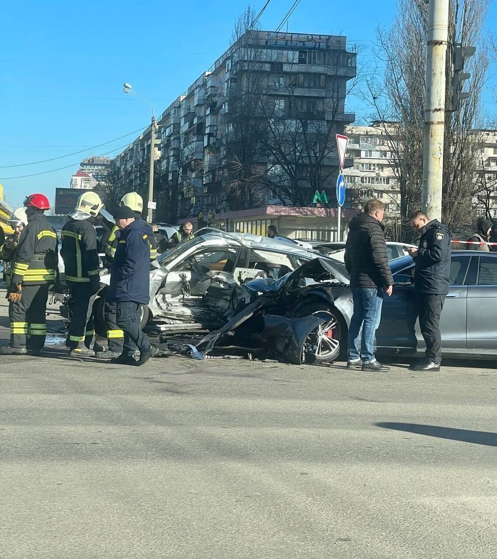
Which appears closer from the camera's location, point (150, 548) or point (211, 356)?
point (150, 548)

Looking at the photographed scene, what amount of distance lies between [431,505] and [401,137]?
24069mm

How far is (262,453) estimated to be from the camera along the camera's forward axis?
5094 mm

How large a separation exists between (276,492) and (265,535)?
2.14 feet

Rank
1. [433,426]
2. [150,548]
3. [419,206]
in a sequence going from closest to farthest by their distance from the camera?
[150,548]
[433,426]
[419,206]

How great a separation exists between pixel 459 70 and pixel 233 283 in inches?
185

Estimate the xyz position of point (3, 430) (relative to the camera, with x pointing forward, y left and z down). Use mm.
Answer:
(5547, 1789, 1105)

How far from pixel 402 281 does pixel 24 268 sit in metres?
4.73

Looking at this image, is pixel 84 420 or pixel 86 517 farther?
pixel 84 420

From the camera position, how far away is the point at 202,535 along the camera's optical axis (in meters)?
3.60

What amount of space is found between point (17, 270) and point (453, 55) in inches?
282

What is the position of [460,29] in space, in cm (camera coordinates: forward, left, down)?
(2442, -681, -805)

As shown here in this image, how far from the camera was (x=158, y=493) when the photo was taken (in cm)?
419

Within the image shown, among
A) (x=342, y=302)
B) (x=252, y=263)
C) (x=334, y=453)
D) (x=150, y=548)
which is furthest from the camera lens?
(x=252, y=263)

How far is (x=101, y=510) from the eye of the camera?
390 cm

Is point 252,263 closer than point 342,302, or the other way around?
point 342,302

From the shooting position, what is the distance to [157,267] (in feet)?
35.0

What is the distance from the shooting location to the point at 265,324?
31.4ft

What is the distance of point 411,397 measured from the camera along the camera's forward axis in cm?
736

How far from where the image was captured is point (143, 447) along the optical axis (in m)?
5.16

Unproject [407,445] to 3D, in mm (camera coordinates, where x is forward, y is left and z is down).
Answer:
(5402, -1128, 1182)

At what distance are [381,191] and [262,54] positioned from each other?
1653 cm

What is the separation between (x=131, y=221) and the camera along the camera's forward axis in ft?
29.2
